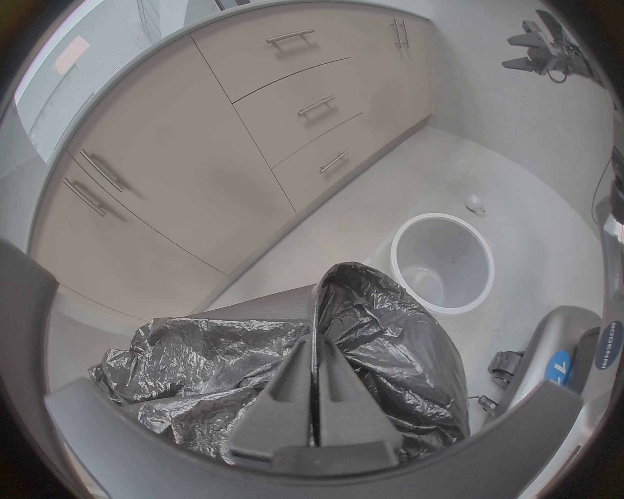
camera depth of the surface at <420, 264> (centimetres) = 50.7
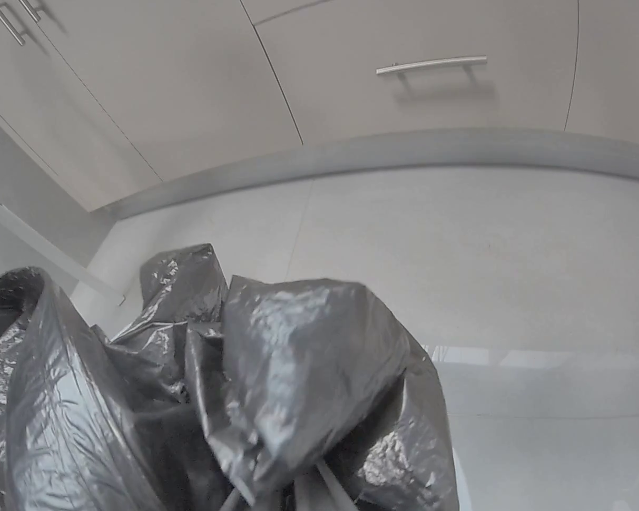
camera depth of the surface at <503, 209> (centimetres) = 43.5
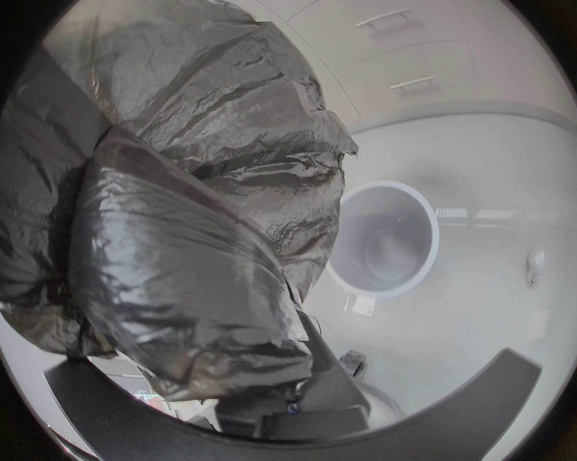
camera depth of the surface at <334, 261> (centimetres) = 32.9
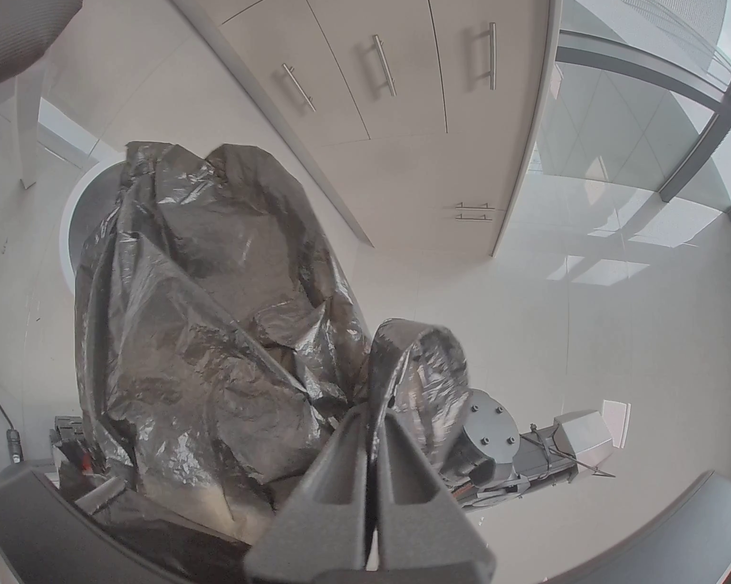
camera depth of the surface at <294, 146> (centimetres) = 78.5
